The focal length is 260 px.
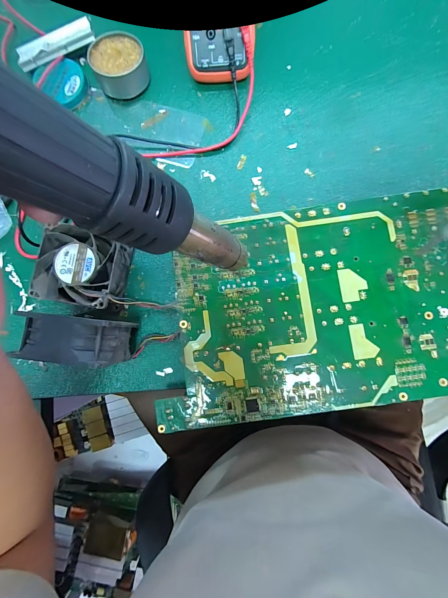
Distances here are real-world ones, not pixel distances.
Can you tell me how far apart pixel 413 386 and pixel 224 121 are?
35.1cm

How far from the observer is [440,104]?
0.312m

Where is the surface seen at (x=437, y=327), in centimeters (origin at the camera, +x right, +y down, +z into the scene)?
(20.2, 2.7, 24.4)

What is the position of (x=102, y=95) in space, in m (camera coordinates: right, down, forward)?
(-0.154, -0.258, 0.326)

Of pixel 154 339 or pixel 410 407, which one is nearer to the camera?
pixel 154 339

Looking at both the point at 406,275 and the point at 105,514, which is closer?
the point at 406,275

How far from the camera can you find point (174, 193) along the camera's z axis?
109 millimetres

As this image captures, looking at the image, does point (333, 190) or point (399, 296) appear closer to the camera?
point (399, 296)

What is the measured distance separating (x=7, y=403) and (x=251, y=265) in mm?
210

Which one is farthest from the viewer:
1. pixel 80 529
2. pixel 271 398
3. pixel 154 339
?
pixel 80 529

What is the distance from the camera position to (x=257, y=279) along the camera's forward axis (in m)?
0.254

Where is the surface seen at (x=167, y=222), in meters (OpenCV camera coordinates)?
(-0.024, -0.032, 0.108)

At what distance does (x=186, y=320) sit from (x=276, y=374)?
0.330ft

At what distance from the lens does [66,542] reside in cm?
64.5

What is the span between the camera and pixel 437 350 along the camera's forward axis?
9.50 inches

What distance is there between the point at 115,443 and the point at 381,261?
0.895m

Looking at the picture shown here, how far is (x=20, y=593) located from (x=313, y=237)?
1.171 feet

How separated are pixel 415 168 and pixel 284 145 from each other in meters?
0.152

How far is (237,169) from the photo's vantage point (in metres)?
0.307

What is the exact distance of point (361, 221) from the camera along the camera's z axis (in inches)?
10.08

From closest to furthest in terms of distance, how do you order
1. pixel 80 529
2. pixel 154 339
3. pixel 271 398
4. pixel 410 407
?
1. pixel 271 398
2. pixel 154 339
3. pixel 410 407
4. pixel 80 529

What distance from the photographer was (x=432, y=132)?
1.012 ft

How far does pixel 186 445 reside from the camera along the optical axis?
450 mm
